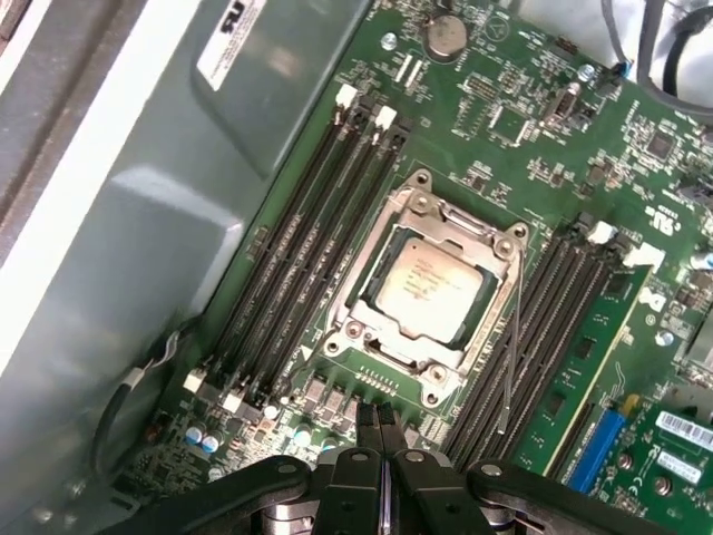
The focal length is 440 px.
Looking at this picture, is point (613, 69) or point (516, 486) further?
point (613, 69)

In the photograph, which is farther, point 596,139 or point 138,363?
point 596,139

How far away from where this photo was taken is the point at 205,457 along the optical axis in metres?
0.219

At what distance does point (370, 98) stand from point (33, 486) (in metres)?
0.193

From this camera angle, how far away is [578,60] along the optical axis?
223 millimetres

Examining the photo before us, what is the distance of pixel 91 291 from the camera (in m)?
0.114

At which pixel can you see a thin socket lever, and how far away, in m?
[515, 337], 0.220 m

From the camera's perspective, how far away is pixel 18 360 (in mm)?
99

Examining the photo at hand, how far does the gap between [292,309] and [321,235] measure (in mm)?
39

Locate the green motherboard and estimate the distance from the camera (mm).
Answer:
(524, 124), 223 mm

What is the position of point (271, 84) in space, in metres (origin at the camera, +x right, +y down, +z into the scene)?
(-0.029, -0.066, 0.152)

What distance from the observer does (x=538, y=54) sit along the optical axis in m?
0.223

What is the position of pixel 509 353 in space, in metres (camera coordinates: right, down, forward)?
(0.078, 0.039, 0.221)

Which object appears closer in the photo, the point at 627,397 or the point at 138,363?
the point at 138,363

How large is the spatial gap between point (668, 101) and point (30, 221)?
10.47 inches

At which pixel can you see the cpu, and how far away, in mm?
(430, 288), 213 mm

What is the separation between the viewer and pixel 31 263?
67 mm

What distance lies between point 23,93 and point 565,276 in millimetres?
222

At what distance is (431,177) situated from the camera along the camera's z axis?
21.9cm

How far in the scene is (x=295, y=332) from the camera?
216 millimetres
